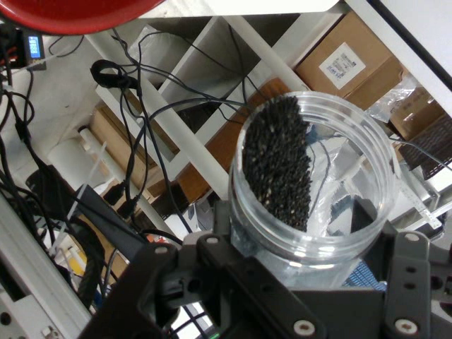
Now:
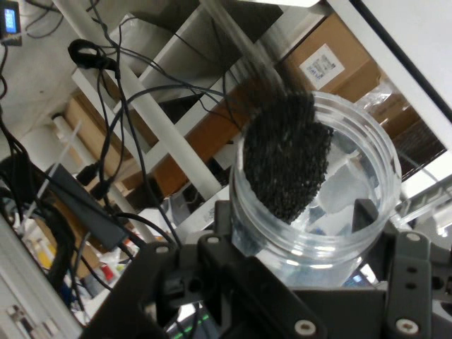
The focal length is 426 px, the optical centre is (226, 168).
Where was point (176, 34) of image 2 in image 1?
[193, 44]
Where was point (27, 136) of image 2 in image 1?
[55, 149]
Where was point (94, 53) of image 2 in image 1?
[116, 72]
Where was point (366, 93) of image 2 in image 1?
[390, 89]
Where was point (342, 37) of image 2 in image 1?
[361, 34]
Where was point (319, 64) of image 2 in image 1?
[339, 63]
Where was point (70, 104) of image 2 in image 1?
[95, 117]
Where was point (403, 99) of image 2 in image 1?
[427, 92]
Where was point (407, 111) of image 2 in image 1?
[433, 104]
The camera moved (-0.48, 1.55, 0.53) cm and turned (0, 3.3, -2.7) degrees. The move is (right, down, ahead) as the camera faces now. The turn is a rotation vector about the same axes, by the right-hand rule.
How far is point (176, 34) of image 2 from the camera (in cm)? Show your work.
Same point in image 1: (193, 44)
Lens distortion: small
Corrected for the turn = (193, 44) rotated by (0, -3.3, 2.7) degrees = (174, 41)
Disparity in y = 41 − 34 = 7 px, too small to triangulate
Depth by eye ≈ 126.0 cm
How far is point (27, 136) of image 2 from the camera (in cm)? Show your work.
Same point in image 1: (55, 149)
Lens distortion: small
Corrected for the turn = (55, 149) rotated by (0, -3.3, 2.7) degrees = (27, 140)
Disparity in y = 140 − 136 = 4 px, too small to triangulate
Depth by eye ≈ 159.7 cm
